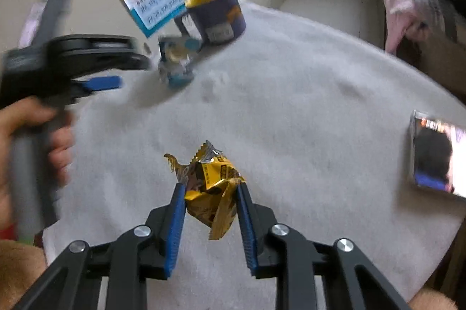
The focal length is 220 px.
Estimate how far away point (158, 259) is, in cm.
6.7
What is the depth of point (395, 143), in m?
0.14
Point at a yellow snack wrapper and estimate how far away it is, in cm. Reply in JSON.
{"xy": [209, 178], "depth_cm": 12.5}
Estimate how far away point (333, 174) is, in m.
0.16
